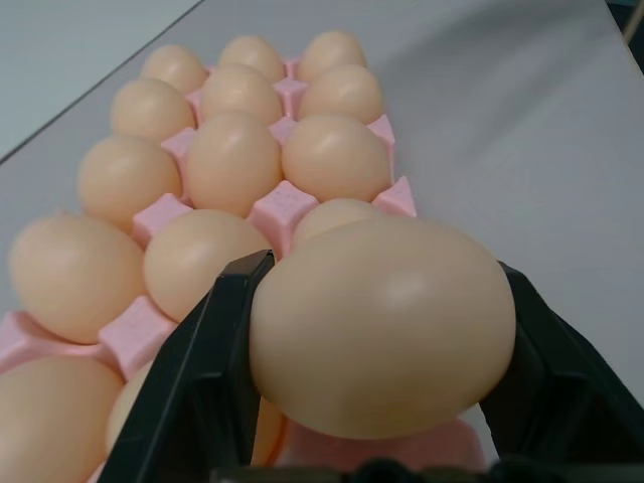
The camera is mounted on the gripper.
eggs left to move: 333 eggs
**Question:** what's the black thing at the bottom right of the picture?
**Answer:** it's one of the gripper's black fingers.

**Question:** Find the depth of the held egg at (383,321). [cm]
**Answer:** 6.2 centimetres.

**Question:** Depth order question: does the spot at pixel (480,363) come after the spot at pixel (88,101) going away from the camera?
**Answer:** No.

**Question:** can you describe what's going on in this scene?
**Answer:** a black gripper is holding a pale tan egg close to the camera. behind it, more eggs sit in rows in a pink tray on a plain grey surface.

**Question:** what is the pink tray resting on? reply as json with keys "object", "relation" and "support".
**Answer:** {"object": "pink tray", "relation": "on", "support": "grey surface"}

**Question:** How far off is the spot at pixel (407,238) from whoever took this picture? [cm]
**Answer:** 6.8 centimetres.

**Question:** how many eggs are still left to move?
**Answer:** there are 333 eggs left to move.

